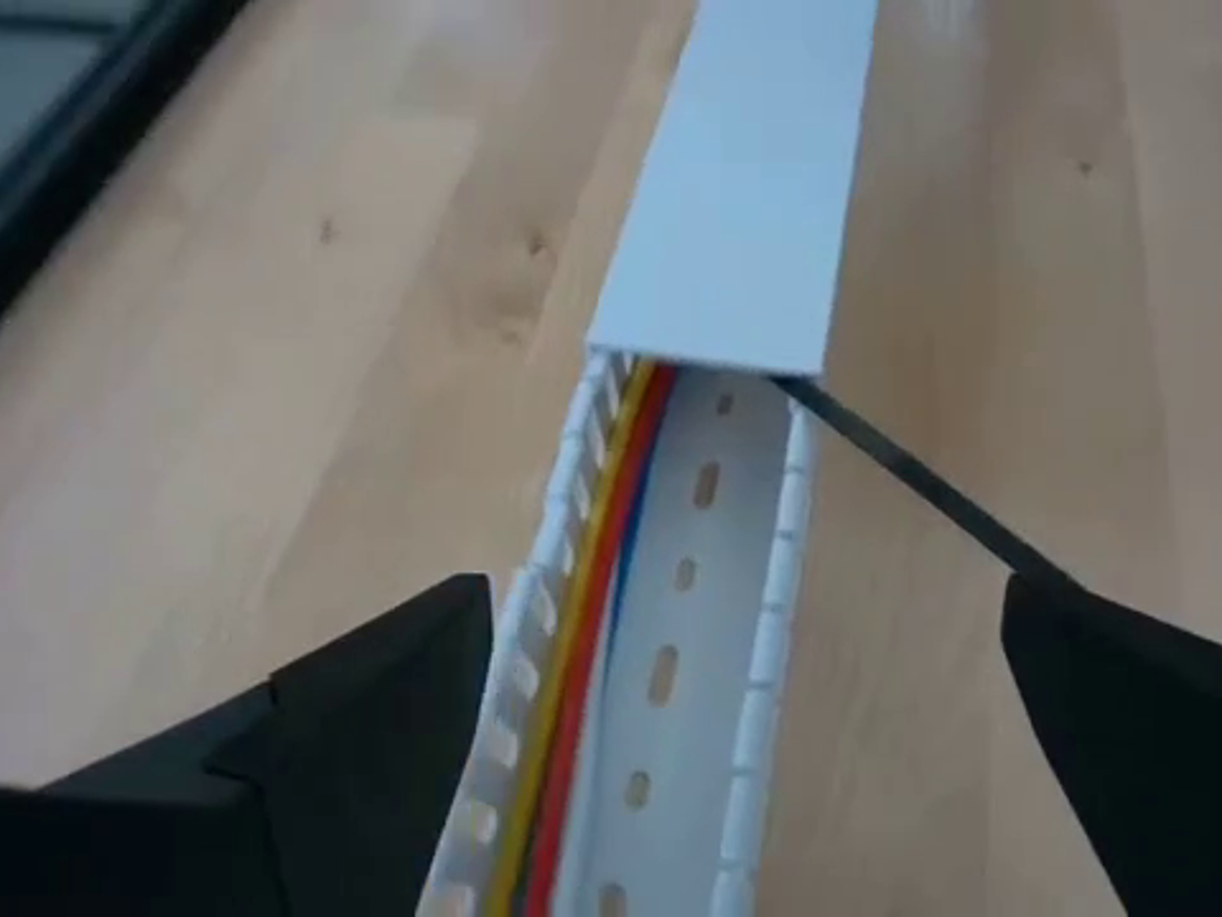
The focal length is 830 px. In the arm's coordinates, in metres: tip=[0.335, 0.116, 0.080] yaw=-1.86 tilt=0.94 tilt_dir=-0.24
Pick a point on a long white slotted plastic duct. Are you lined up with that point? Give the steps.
Long white slotted plastic duct: at (681, 612)
Going straight down, the gripper lands at: (762, 759)
Gap right in the picture: about -0.017 m
Gap up in the picture: about 0.033 m
Picture right, in the arm's axes = (cos(yaw), sin(yaw)) = (cos(-1.86), sin(-1.86)) = (-0.285, -0.958)
Picture up, in the arm's axes = (-sin(yaw), cos(yaw)) = (0.958, -0.285)
Move = gap right * picture right + gap up * picture up = -0.017 * (-0.285, -0.958) + 0.033 * (0.958, -0.285) = (0.036, 0.007) m
New position = tip + move = (0.335, 0.116) + (0.036, 0.007) = (0.371, 0.123) m
Length of the move = sqrt(0.036^2 + 0.007^2) = 0.037 m
Lined up (within 0.02 m)? 0.037 >= 0.02, so no
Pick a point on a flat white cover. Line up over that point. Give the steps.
Flat white cover: at (742, 177)
Going straight down, the gripper lands at: (762, 759)
Gap right in the picture: about 0.001 m
Gap up in the picture: about 0.115 m
Picture right, in the arm's axes = (cos(yaw), sin(yaw)) = (cos(-1.86), sin(-1.86)) = (-0.285, -0.958)
Picture up, in the arm's axes = (-sin(yaw), cos(yaw)) = (0.958, -0.285)
Move = gap right * picture right + gap up * picture up = 0.001 * (-0.285, -0.958) + 0.115 * (0.958, -0.285) = (0.110, -0.034) m
New position = tip + move = (0.335, 0.116) + (0.110, -0.034) = (0.445, 0.082) m
Length of the move = sqrt(0.110^2 + (-0.034)^2) = 0.115 m
Lined up before moving (within 0.02 m)? 0.115 >= 0.02, so no
